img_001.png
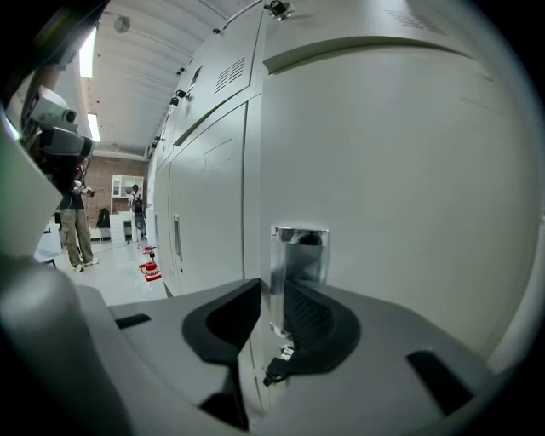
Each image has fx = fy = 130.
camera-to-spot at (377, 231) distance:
84 millimetres
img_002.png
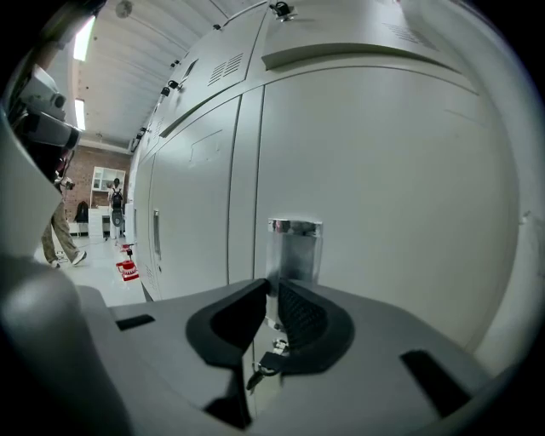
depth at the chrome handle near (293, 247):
102 millimetres
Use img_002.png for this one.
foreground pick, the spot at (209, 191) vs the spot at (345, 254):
the spot at (345, 254)
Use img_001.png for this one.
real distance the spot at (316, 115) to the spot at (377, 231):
113 millimetres
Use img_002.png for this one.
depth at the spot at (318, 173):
85 millimetres
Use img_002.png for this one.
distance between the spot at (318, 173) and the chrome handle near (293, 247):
60 millimetres
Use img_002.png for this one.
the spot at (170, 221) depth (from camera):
180 millimetres
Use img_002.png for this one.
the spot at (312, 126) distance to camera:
85 millimetres
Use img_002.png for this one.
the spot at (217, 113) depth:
132 millimetres
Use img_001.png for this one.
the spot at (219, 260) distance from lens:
158 millimetres
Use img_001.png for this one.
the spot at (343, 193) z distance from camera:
94 millimetres
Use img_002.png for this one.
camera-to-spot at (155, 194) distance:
219 millimetres
